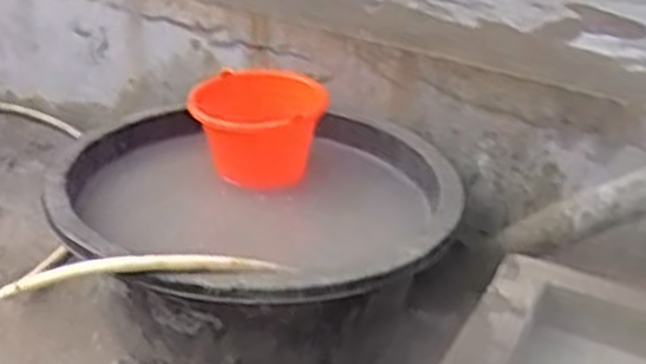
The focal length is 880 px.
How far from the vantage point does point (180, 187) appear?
1555 millimetres

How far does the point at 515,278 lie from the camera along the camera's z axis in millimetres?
1107

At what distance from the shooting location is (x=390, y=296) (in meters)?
1.47

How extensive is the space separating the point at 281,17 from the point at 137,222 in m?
0.50

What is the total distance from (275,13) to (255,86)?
28.2 cm

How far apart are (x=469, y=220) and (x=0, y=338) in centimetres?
86.3

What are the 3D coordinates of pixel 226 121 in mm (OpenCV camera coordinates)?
(-169, -106, 1535)

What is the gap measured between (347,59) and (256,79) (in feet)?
0.66

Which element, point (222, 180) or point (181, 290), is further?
point (222, 180)

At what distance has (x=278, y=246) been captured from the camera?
142.1 centimetres

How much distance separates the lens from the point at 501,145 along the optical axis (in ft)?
5.10

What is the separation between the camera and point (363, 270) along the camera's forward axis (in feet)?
4.02

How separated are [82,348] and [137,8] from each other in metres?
0.75

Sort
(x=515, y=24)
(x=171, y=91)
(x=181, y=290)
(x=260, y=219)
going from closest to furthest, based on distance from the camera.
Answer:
(x=181, y=290) → (x=260, y=219) → (x=515, y=24) → (x=171, y=91)

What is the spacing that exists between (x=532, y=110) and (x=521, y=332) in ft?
1.81

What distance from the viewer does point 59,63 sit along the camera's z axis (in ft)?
6.75

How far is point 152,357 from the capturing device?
56.51 inches

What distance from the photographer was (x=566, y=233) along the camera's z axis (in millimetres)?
1371

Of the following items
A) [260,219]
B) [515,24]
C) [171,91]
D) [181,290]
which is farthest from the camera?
[171,91]

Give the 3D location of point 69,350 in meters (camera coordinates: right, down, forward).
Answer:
(-0.422, 0.280, 1.463)

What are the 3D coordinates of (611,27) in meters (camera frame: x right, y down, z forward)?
(0.552, -0.295, 1.679)

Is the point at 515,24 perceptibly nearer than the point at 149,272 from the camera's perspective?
No

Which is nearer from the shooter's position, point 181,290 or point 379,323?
point 181,290
